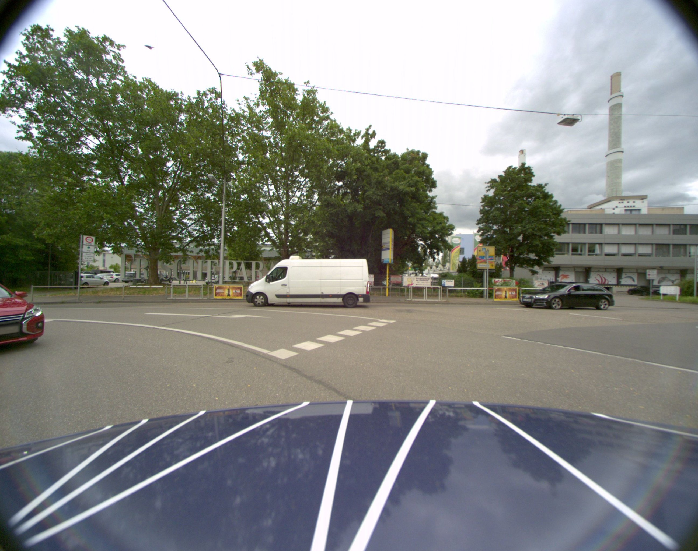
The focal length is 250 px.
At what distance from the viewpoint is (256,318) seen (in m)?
9.22

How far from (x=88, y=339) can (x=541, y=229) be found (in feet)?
84.4

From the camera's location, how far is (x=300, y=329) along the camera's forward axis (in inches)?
286

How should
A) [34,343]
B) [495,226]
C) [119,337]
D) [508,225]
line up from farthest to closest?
[495,226]
[508,225]
[119,337]
[34,343]

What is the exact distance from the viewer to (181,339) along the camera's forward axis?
240 inches

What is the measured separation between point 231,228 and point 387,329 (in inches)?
973

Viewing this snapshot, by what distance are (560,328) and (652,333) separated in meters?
2.37

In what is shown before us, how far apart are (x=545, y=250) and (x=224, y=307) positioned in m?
26.6

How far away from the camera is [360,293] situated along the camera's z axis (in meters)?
11.7

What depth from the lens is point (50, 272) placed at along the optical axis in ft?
80.8

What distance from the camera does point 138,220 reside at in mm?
21050

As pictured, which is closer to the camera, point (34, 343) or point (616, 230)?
point (34, 343)

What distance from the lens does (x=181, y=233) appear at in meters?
21.1

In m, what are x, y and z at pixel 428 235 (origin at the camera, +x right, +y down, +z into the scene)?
(6.04, -3.35, 19.02)

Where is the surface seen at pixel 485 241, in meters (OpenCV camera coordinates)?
(12.31, -3.35, 22.26)

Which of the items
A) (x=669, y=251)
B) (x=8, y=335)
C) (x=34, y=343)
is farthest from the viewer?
(x=669, y=251)

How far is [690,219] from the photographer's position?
38089mm

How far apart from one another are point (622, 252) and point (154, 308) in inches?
2339

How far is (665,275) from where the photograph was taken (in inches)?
1615

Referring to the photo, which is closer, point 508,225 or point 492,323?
point 492,323

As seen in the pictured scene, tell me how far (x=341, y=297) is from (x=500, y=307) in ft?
31.1

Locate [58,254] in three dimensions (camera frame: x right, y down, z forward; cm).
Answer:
(-3179, -254, 2672)

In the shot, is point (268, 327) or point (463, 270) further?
point (463, 270)
